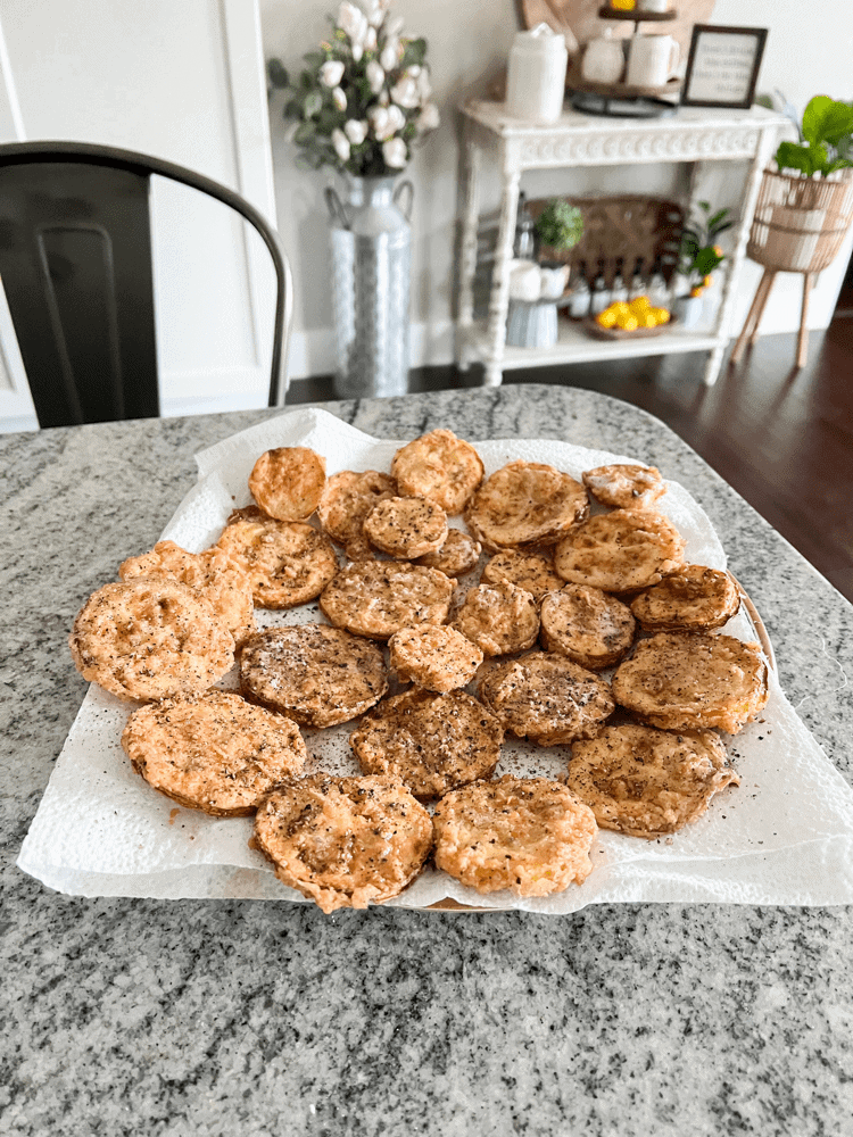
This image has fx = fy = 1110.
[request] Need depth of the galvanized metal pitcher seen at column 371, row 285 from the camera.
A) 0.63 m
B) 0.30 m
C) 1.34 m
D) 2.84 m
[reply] D)
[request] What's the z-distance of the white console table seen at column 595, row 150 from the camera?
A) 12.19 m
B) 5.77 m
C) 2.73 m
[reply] C)
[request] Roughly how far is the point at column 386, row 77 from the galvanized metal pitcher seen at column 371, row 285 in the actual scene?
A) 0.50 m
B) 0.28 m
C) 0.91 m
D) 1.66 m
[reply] A)
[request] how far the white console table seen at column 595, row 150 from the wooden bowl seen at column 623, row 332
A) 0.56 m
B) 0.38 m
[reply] A)
